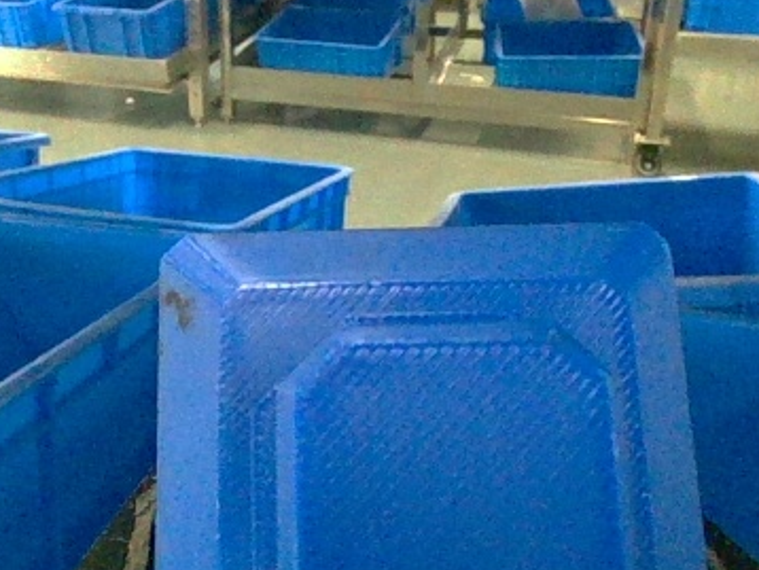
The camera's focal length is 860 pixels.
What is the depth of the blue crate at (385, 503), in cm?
6.9
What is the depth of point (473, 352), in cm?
6.6
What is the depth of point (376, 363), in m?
0.066
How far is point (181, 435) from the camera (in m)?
0.070
